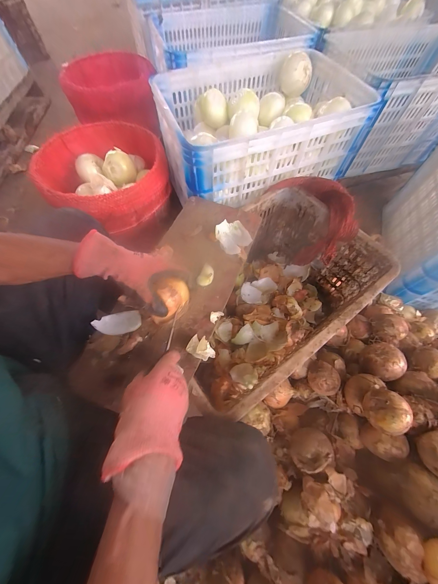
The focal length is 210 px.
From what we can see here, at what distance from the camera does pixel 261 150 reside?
19.39 inches

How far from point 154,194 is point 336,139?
501 millimetres

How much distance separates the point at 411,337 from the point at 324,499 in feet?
1.565

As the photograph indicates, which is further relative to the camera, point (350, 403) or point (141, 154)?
point (141, 154)

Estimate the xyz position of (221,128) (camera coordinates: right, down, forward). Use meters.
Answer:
(0.007, -0.471, 0.618)

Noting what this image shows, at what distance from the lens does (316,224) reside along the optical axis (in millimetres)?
593

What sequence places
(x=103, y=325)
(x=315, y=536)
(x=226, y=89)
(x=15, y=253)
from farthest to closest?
(x=226, y=89), (x=315, y=536), (x=103, y=325), (x=15, y=253)

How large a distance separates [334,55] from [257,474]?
3.619 feet

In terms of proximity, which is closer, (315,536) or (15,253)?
(15,253)

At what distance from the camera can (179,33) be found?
81.1cm

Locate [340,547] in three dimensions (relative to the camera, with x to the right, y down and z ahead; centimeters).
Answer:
(23.1, 48.6, 40.9)

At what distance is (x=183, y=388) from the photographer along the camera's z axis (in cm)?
27.2

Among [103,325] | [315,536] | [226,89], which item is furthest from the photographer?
[226,89]

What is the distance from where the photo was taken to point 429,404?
454 mm

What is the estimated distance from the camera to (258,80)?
668 mm

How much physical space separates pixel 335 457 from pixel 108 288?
599mm

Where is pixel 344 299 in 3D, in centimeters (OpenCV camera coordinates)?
(37.9, 2.3, 64.7)

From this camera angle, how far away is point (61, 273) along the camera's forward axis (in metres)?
0.311

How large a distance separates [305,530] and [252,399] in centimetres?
32.5

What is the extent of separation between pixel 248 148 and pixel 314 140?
0.681 feet

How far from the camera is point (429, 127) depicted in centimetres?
72.7

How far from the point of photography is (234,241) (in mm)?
499

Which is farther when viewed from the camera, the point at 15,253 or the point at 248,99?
the point at 248,99
